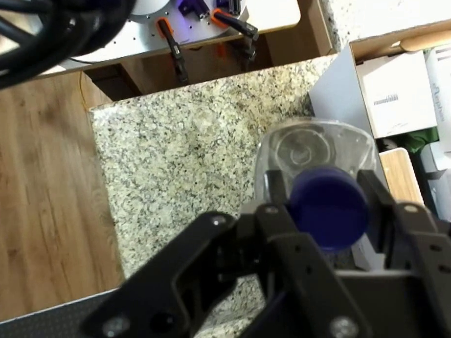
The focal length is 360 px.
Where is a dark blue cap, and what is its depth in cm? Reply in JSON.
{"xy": [327, 207], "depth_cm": 14.5}
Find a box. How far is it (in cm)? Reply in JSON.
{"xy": [393, 78], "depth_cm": 60.8}
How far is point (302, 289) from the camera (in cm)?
8.1
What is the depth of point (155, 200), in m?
0.728
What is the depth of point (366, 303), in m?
0.087
